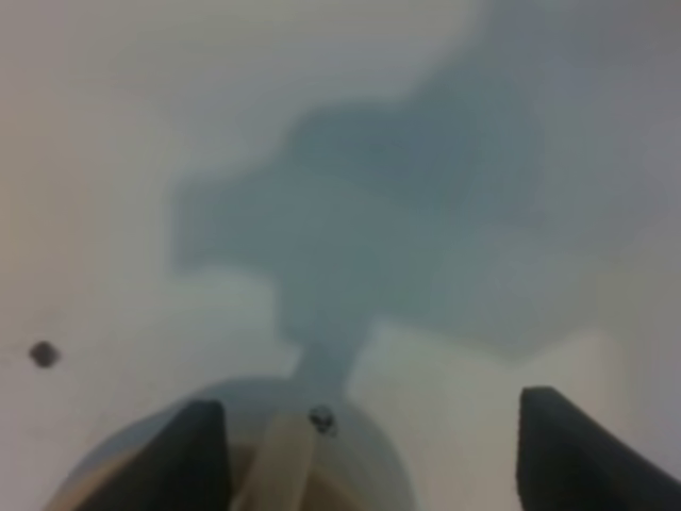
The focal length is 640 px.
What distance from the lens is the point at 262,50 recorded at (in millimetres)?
173

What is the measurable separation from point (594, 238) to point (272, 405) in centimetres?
9.9

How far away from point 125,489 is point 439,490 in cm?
11.2

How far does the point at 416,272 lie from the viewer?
0.577ft

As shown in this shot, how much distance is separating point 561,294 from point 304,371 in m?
0.073

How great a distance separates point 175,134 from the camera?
17.4 cm

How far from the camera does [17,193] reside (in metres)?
0.174

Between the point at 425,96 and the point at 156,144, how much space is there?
0.074m

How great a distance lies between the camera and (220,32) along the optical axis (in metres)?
0.173

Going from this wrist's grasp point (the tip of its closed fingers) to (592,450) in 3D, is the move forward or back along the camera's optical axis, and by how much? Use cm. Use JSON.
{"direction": "back", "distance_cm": 2.9}

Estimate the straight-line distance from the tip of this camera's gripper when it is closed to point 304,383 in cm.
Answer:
5.9

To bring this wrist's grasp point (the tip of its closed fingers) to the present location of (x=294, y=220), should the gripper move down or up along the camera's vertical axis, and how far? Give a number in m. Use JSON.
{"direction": "up", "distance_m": 0.041}

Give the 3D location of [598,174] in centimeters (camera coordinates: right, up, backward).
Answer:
(7.0, 2.3, -17.5)

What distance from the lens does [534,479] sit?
0.354ft

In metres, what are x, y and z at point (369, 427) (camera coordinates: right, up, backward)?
(0.008, -0.046, -0.177)

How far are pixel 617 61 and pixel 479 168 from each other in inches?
1.83

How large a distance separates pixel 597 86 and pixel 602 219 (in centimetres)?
3.6

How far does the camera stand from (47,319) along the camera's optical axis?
17.5 centimetres

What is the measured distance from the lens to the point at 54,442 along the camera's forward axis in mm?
176

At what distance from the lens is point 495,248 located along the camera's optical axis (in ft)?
0.577

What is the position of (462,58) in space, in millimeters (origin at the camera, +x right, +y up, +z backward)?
(33, 54, -174)

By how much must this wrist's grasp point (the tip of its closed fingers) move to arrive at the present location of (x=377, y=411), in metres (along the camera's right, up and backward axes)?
(0.006, -0.011, -0.058)
